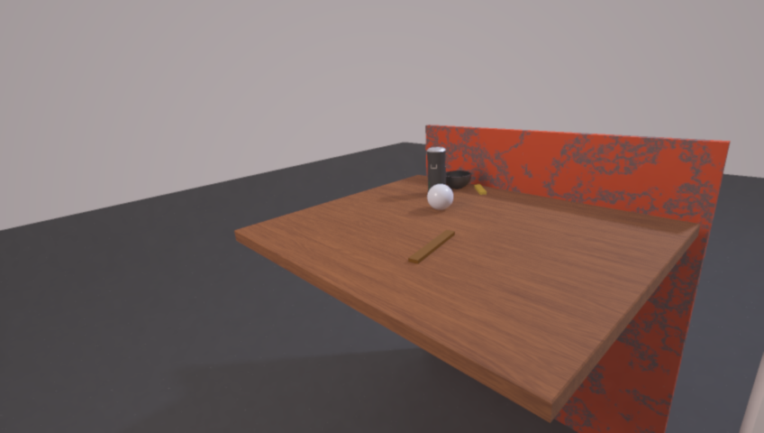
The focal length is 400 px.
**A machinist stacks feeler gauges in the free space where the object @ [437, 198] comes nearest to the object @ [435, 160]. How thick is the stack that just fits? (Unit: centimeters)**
9

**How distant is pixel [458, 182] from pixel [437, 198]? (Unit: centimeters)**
20

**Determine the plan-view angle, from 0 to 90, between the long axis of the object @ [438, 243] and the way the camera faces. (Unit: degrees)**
36

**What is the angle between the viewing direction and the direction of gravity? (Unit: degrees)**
71

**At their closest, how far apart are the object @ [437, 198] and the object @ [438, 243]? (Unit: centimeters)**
14

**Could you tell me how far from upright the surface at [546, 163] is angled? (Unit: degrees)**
0

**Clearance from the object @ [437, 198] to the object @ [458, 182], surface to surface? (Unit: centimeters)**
13

